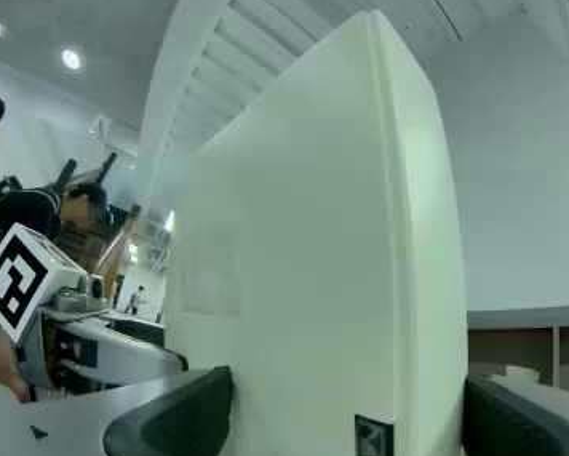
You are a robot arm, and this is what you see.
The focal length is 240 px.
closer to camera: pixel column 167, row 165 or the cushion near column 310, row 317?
cushion near column 310, row 317
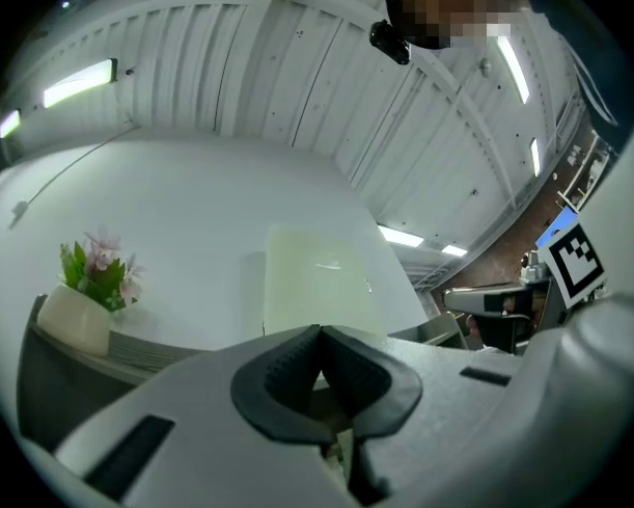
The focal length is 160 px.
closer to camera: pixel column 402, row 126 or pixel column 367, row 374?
pixel column 367, row 374
